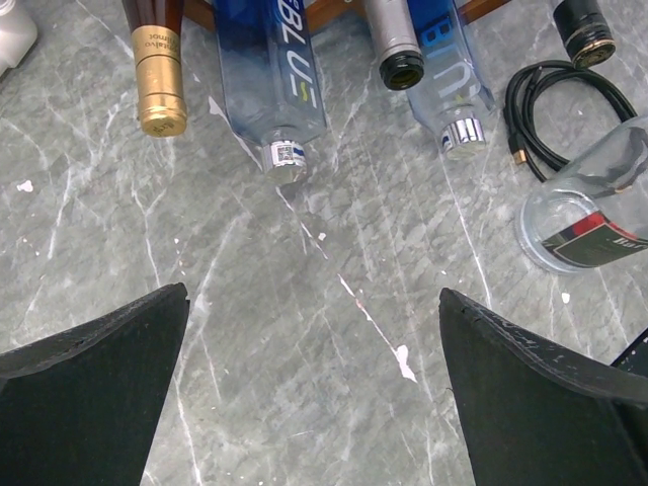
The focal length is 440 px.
Turn this picture upside down. Is the gold-foiled wine bottle near x=160, y=86 then on the right or left of the square blue bottle near x=272, y=71? Format: JSON
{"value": "right"}
To guide a person at the camera from the gold-foiled wine bottle near x=160, y=86 to the square blue bottle near x=272, y=71, do I say go left or right? Format: JSON
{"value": "right"}
